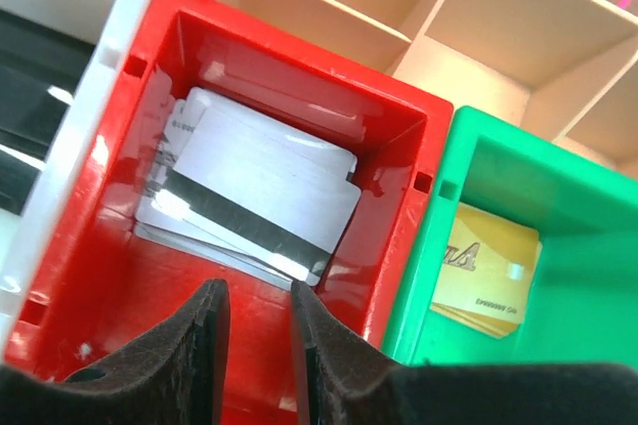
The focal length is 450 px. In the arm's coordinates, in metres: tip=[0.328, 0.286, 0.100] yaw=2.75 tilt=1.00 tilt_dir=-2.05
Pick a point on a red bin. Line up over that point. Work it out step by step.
Red bin: pixel (125, 285)
Where the gripper would land: (242, 289)
Offset right in the image ≈ -0.059 m
Offset up in the image ≈ 0.003 m
Image right, in the arm's axes = (cos(yaw), sin(yaw)) = (cos(2.75), sin(2.75)) = (-0.924, 0.382)
Image up, in the arm's axes = (-sin(yaw), cos(yaw)) = (-0.382, -0.924)
Move = offset right · image right + offset up · image up = -0.059 · (-0.924, 0.382) + 0.003 · (-0.382, -0.924) = (0.053, -0.025) m
Goal = tip + move = (0.328, 0.286) + (0.053, -0.025) = (0.381, 0.261) m
Length of the move = √(0.053² + (-0.025)²) = 0.059 m
Lined up already (within 0.02 m)? 0.059 ≥ 0.02, so no
